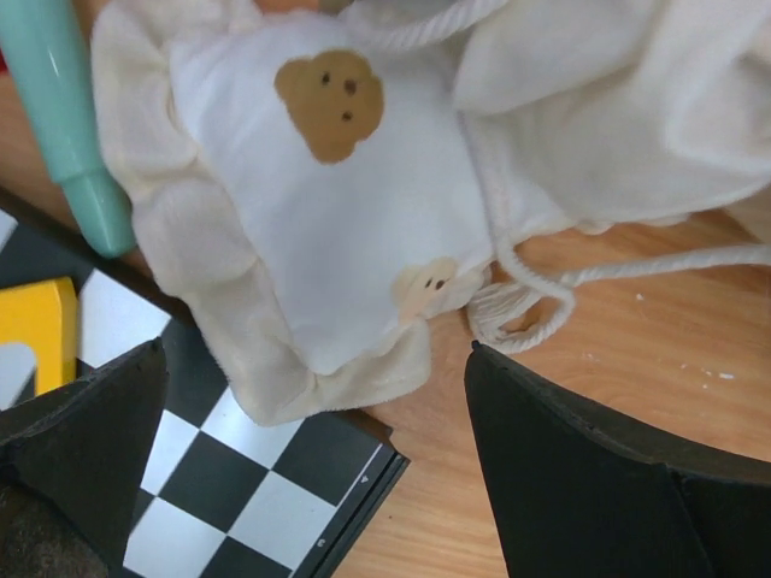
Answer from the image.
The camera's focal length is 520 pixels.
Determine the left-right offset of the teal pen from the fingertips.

10.3 cm left

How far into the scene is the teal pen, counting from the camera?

20.6 cm

